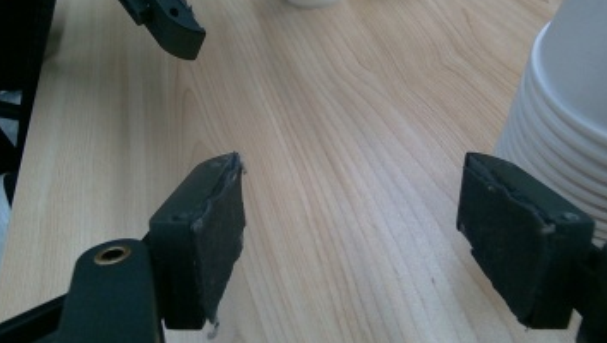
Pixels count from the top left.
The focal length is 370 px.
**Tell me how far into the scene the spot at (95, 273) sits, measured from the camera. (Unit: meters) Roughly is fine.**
0.07 m

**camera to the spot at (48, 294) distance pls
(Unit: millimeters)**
208 mm

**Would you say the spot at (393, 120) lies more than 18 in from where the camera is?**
No

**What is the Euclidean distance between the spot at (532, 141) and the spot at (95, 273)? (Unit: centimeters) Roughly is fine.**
13 cm

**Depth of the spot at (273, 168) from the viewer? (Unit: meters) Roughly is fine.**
0.23 m

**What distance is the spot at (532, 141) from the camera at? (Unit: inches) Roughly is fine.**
5 in

